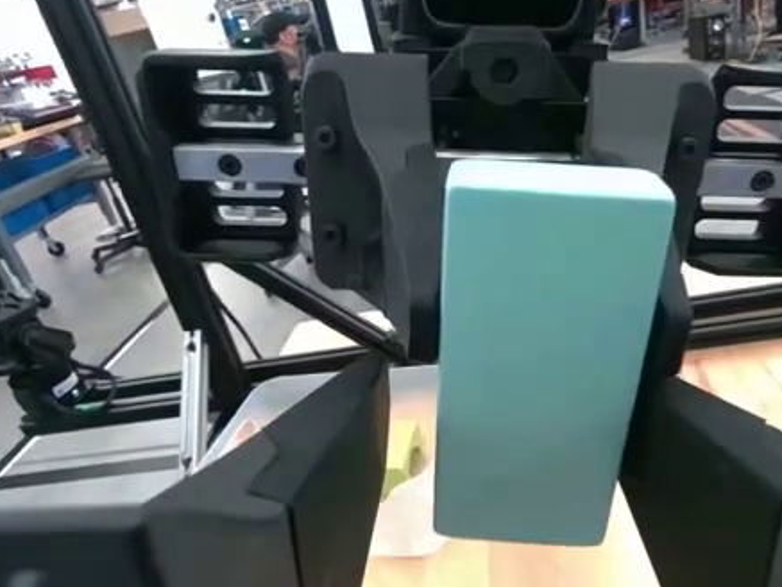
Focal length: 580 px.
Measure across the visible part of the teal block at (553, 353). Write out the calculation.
Actual size ~ 2.9 cm
Edge pixels: (440, 345), (641, 360)
Size in pixels = sqrt((641 - 440)**2 + (360 - 345)**2) = 202 px
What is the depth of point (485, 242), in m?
0.074
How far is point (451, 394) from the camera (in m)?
0.084
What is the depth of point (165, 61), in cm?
14.6
